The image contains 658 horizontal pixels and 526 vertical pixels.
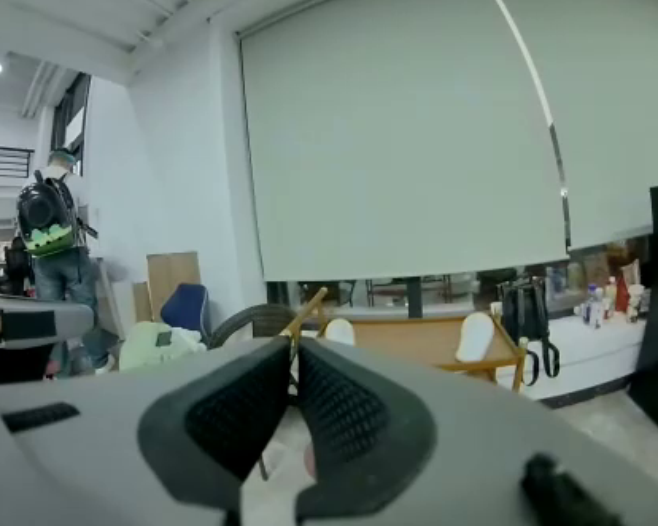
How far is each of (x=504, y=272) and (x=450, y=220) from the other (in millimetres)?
610

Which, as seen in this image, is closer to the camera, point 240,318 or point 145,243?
point 240,318

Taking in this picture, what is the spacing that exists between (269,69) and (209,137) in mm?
630

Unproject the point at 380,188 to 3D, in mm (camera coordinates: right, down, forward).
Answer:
(278, -384, 1218)

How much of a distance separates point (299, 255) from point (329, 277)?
0.726 ft

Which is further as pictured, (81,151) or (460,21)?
(81,151)

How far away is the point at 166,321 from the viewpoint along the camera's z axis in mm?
1283

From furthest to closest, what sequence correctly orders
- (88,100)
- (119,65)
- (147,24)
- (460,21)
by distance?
(88,100) → (119,65) → (147,24) → (460,21)

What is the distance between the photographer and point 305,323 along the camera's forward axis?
1.609 metres

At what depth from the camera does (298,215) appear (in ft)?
4.524

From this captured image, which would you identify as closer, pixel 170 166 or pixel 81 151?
pixel 170 166

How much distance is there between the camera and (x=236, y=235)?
1315mm

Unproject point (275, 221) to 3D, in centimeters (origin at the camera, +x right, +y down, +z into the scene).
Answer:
(-32.5, -25.0, 142.9)

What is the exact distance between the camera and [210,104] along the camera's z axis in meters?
1.188

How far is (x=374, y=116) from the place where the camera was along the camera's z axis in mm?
1145

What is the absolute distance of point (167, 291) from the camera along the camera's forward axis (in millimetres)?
1565

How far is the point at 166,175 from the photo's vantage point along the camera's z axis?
140.9 centimetres

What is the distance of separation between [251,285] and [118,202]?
5.364ft

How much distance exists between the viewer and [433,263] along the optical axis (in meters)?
1.218

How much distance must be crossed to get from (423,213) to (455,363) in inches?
30.04

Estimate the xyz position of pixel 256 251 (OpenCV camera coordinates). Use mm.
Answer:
(-456, -64, 1478)

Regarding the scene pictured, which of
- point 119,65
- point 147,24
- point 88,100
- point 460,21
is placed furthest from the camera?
point 88,100

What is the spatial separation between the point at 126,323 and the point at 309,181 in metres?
1.899
